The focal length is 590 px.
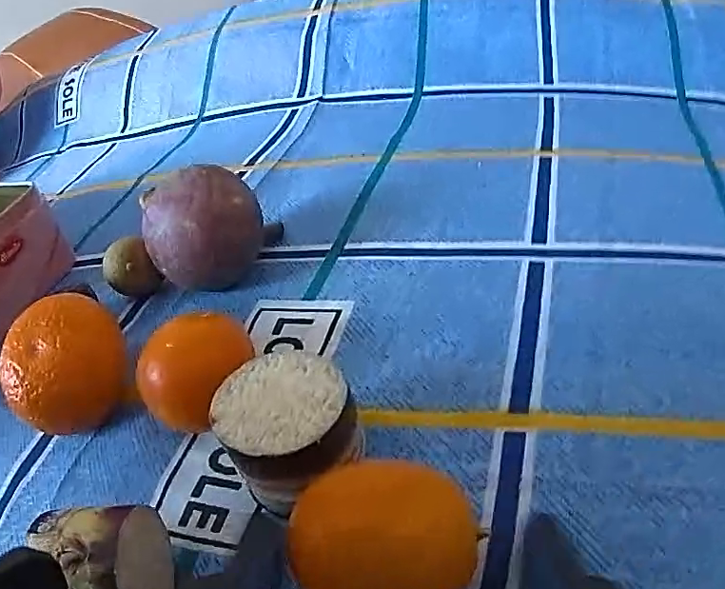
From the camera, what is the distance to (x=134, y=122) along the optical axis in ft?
1.38

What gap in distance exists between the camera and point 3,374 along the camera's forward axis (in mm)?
167

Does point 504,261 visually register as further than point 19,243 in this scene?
No

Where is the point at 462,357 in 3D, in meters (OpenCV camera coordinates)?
(0.030, 0.018, 0.171)

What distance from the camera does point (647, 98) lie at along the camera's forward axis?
0.970 ft

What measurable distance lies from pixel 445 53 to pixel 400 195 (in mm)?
145

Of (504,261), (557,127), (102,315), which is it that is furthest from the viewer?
(557,127)

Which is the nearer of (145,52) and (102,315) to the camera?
(102,315)

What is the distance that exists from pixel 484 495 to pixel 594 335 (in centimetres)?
6.3

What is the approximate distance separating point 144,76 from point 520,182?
0.32m

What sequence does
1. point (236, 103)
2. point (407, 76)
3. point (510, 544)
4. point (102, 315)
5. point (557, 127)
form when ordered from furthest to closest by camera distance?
point (236, 103) > point (407, 76) > point (557, 127) > point (102, 315) > point (510, 544)

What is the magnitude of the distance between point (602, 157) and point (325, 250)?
13.4 centimetres

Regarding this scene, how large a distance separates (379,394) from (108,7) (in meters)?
2.42

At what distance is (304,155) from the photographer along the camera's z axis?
308mm

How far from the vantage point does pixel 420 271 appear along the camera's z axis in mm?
208

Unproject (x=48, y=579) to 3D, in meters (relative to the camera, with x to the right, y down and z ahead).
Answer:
(-0.063, 0.053, 0.093)

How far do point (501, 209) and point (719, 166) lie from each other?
4.41 inches

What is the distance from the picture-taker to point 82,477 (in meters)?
0.16

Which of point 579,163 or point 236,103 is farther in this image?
point 236,103

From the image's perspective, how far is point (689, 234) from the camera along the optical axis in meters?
0.20

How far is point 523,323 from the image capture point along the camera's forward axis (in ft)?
0.58

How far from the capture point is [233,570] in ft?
0.30

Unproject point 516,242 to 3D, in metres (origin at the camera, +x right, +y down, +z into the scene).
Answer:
(0.056, -0.020, 0.211)
